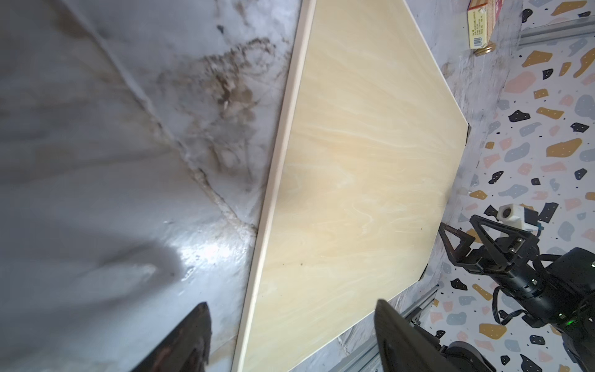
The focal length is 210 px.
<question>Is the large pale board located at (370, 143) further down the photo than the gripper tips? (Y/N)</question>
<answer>N</answer>
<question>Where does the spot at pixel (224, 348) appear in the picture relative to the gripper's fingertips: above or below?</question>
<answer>below</answer>
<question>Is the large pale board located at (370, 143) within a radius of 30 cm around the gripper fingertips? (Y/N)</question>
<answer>Y</answer>
